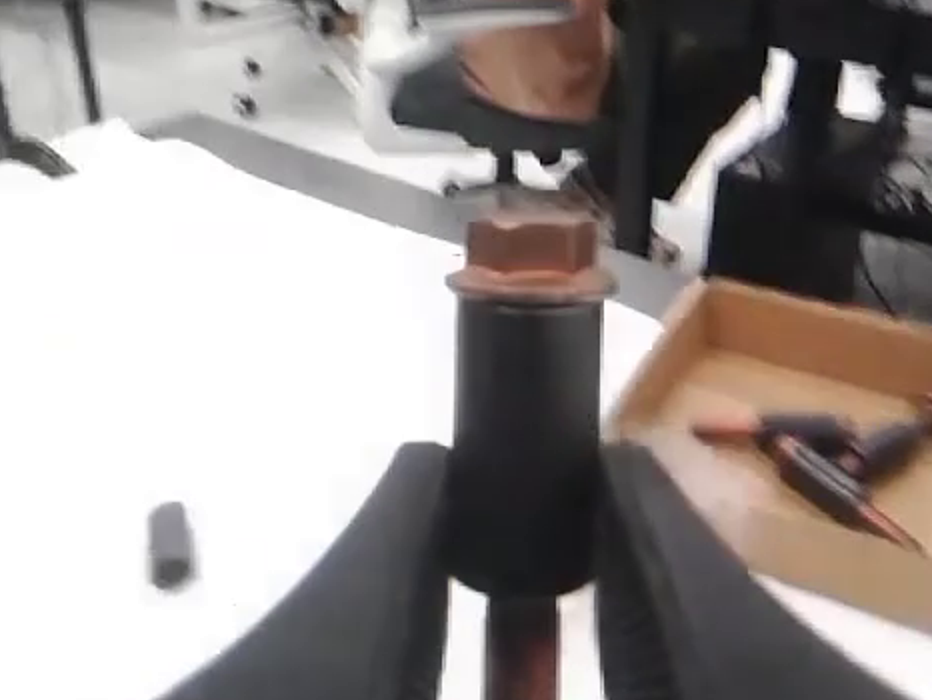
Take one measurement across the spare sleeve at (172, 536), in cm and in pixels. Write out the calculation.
Actual size ~ 3.3 cm
Opposite edges: (172, 503), (172, 589)
Size in pixels = 589 - 503 = 86 px
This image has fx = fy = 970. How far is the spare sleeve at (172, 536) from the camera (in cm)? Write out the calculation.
Depth = focal length * actual size / size in pixels = 970 * 3.3 / 86 = 37.2 cm
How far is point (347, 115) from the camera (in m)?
2.829
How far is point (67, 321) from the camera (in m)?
0.553
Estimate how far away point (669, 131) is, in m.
1.563
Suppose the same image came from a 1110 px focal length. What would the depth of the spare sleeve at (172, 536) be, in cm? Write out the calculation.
Depth = focal length * actual size / size in pixels = 1110 * 3.3 / 86 = 42.6 cm
